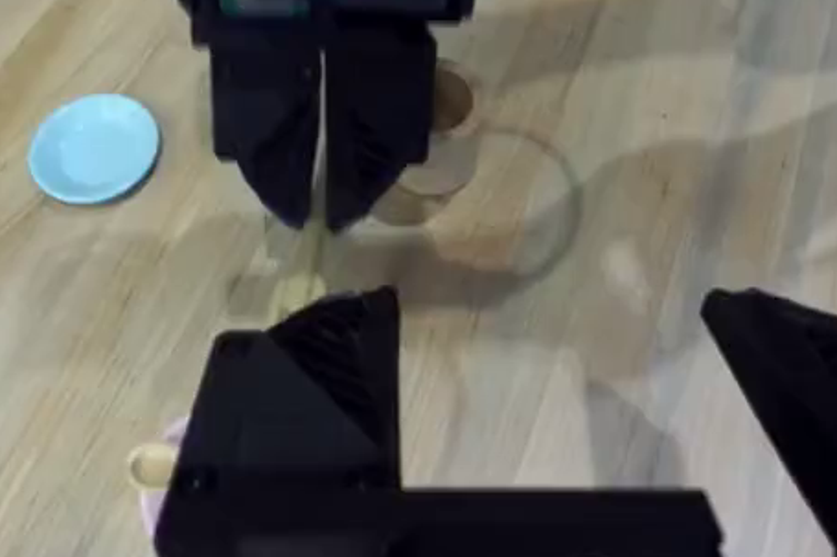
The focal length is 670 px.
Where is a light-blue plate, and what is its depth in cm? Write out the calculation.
Location: (98, 138)
Opposite edges: (34, 179), (154, 119)
Apparent size = √((154 - 34)² + (179 - 119)²) = 134 px
True size ≈ 7.9 cm
Depth = focal length · true size / apparent size = 670 · 7.9 / 134 = 39.5 cm
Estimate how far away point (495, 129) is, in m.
0.427
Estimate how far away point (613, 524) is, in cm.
9.1
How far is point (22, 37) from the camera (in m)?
0.467
